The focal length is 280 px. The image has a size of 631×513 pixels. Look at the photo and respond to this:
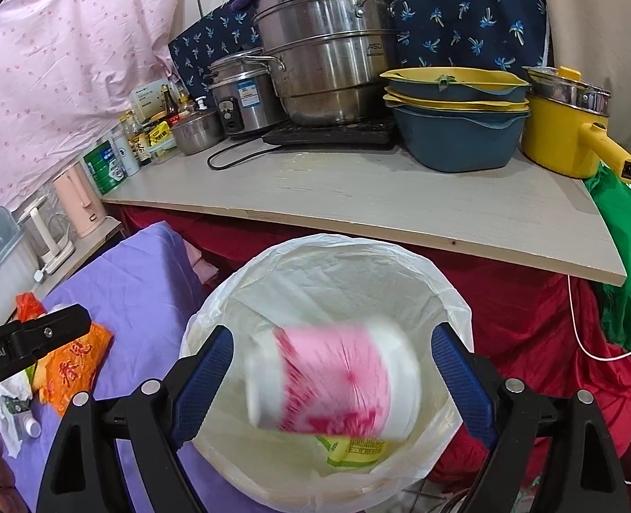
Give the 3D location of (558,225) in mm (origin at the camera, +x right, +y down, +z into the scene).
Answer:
(277, -36, 230)

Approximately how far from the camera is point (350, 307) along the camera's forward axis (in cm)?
33.8

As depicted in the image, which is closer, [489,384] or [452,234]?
[489,384]

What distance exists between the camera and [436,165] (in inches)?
14.31

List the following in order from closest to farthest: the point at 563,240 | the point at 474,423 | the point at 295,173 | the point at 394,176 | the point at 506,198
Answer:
the point at 474,423 < the point at 563,240 < the point at 506,198 < the point at 394,176 < the point at 295,173

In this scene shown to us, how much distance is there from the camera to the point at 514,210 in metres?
0.27

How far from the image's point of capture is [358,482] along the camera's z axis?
13.1 cm

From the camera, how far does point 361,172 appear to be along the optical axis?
1.334 feet

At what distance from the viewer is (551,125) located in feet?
0.90

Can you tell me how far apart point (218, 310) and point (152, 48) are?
1318mm

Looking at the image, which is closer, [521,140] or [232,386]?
[232,386]

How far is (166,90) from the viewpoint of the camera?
922mm

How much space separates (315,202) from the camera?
36.4 cm

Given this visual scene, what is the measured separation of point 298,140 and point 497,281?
44.2cm

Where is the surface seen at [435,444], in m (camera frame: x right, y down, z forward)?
(0.069, 0.113, 0.128)

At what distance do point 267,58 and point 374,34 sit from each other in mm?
197

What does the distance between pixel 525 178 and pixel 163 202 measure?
2.196ft

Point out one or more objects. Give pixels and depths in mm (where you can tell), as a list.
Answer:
- rice cooker (241, 96): 641 mm
- yellow-green wrapper (354, 446)
- pink-and-white paper cup (336, 376)
- white bag (331, 245): 290 mm
- big steel steamer (327, 41): 372 mm
- pale counter (376, 195): 346 mm
